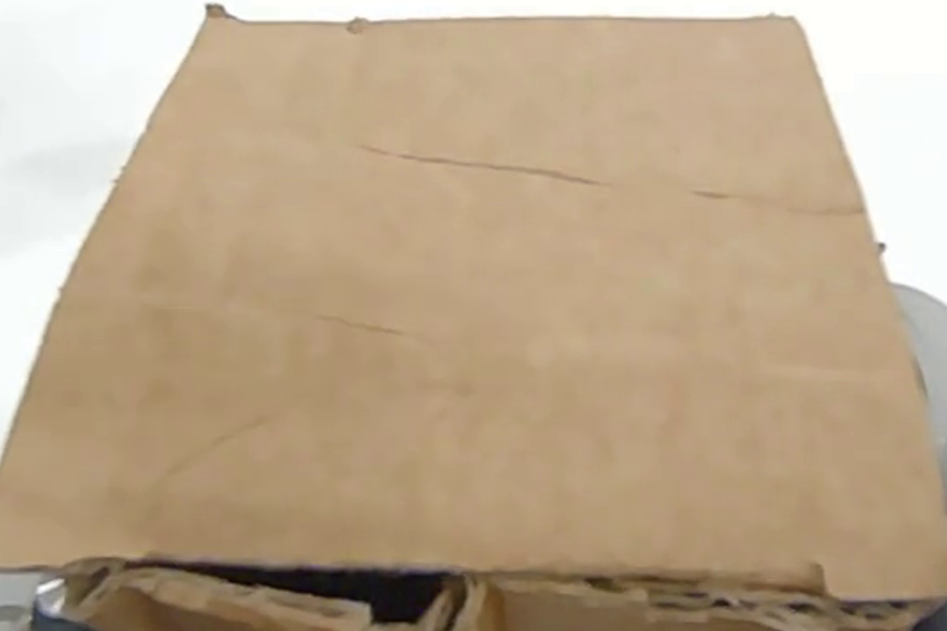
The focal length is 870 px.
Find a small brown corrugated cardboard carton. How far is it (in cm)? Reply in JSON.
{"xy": [474, 406], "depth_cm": 7.7}
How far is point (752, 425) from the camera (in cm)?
7.5
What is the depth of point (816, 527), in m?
0.070
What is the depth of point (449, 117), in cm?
9.9
